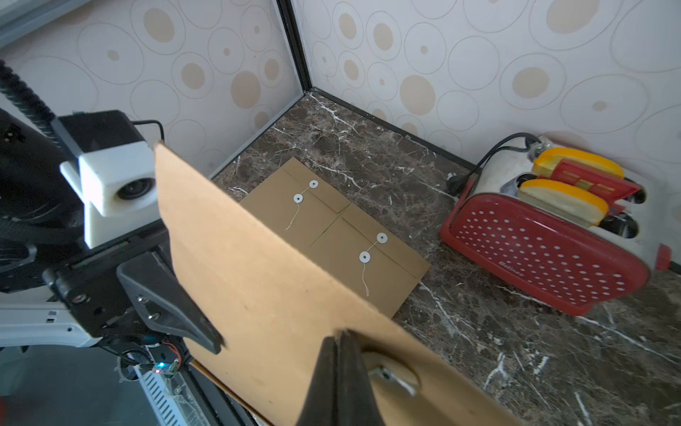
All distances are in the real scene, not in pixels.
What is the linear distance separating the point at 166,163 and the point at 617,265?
504 mm

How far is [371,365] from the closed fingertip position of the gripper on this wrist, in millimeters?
13

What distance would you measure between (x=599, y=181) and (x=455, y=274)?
272mm

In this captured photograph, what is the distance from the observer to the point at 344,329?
0.090 meters

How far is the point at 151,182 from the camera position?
5.59 inches

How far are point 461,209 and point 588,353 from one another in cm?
32.0

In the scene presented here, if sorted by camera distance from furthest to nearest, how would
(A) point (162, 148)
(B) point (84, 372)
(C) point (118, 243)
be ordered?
(B) point (84, 372) > (C) point (118, 243) > (A) point (162, 148)

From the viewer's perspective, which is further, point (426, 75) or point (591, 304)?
point (426, 75)

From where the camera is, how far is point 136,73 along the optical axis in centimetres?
53.3

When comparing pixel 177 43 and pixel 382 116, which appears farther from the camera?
pixel 382 116

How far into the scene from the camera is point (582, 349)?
426 mm

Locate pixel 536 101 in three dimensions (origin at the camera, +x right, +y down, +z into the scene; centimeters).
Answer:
(38.4, -20.0, 46.3)

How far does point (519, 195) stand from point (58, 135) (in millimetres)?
486

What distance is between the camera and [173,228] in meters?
0.117

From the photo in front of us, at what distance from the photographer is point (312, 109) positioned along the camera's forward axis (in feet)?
2.670

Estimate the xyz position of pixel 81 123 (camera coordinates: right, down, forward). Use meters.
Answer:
(-0.135, -0.043, 0.124)

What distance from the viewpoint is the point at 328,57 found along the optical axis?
751 millimetres

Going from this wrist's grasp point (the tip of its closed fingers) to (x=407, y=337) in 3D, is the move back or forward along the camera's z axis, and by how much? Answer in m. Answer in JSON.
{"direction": "back", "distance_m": 0.017}

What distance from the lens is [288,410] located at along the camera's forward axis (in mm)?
177

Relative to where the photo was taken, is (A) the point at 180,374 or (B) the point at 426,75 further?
(B) the point at 426,75

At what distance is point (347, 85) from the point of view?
2.558 feet

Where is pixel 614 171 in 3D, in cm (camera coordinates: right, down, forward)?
(37.1, -5.0, 32.0)

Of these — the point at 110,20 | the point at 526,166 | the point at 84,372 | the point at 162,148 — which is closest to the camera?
the point at 162,148

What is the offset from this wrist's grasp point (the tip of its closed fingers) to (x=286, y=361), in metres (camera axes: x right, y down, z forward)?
(-0.030, 0.027, 0.037)

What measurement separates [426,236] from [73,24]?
79.6 cm

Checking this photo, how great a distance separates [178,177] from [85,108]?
0.647m

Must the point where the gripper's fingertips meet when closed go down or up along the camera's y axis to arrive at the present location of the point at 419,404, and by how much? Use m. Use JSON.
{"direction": "down", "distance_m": 0.019}
